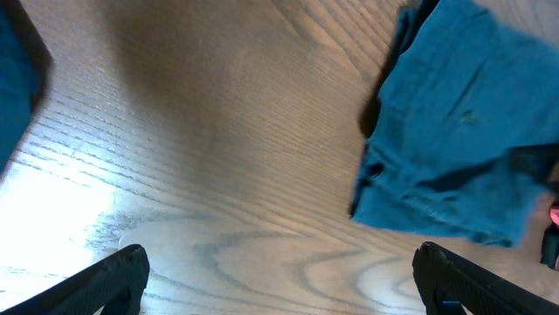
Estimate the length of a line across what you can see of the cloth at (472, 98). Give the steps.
Real span ≈ 31.7 cm
Edge pixels: (437, 235), (494, 18)
Apparent span = √((494 - 437)² + (235 - 18)²) = 224 px
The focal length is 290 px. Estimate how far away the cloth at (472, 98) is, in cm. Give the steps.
Distance from the camera = focal length × real span / apparent span = 290 × 31.7 / 224 = 41.0 cm
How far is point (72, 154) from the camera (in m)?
0.20
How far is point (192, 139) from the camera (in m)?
0.23
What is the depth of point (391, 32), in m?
0.31
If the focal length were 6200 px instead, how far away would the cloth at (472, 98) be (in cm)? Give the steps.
Distance from the camera = focal length × real span / apparent span = 6200 × 31.7 / 224 = 877.4 cm
